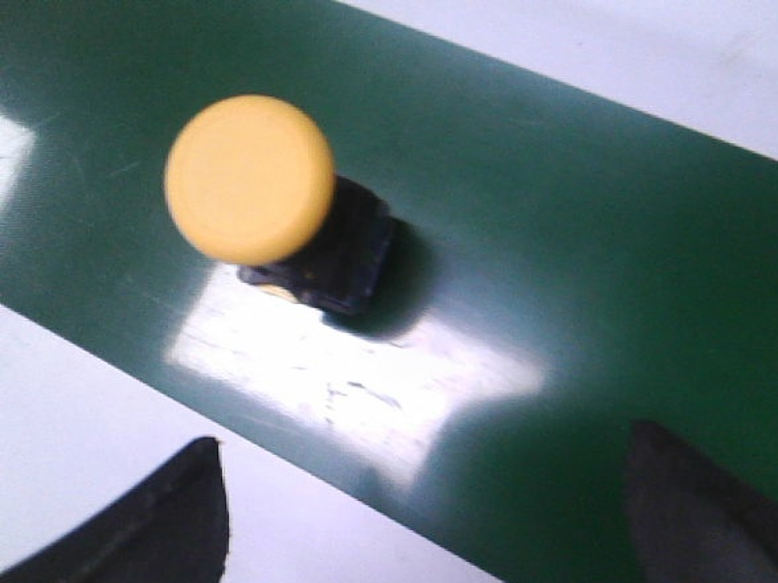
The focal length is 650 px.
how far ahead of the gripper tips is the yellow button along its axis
3.6 cm forward.
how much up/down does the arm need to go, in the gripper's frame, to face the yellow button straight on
Just 4.9 cm up.
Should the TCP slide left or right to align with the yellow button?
My answer: left.
